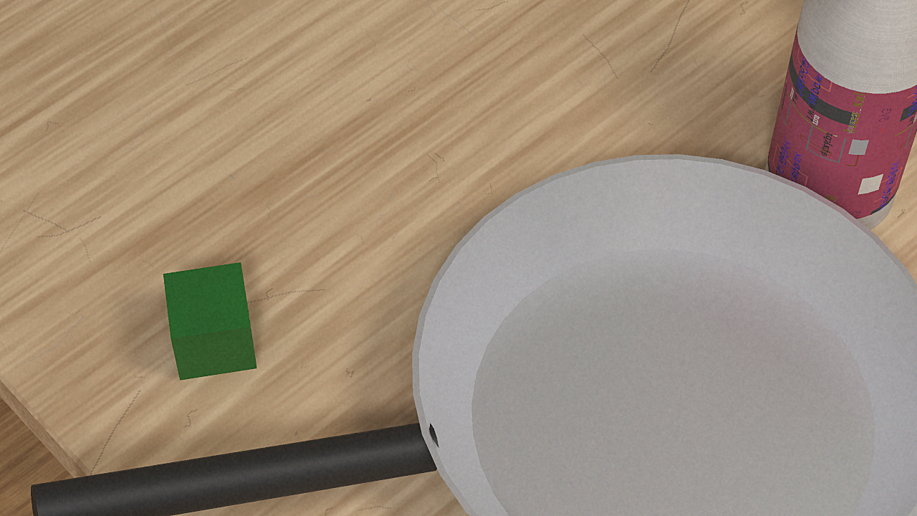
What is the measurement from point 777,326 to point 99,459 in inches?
12.73

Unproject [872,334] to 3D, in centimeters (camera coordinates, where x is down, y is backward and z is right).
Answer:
(3.6, -88.6, 19.3)

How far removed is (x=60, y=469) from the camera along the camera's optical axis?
1692 millimetres

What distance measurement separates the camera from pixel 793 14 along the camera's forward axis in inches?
40.30

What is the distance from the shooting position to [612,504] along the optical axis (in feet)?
2.79

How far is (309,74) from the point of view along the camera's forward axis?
1.00m

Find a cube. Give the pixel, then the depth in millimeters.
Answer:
[209,321], 866 millimeters

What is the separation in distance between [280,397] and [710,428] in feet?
0.66

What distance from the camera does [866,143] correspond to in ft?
2.88

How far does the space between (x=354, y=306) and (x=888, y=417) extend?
0.26m

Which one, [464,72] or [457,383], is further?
[464,72]

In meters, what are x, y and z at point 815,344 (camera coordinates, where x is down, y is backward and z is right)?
(0.041, -0.899, 0.169)

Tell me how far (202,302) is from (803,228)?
0.29m

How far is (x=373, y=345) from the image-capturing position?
0.90 metres

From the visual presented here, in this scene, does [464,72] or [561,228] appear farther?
[464,72]

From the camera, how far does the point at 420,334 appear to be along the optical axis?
2.796ft

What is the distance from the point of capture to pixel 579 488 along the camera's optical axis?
85.4 cm

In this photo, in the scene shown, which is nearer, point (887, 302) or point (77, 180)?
point (887, 302)
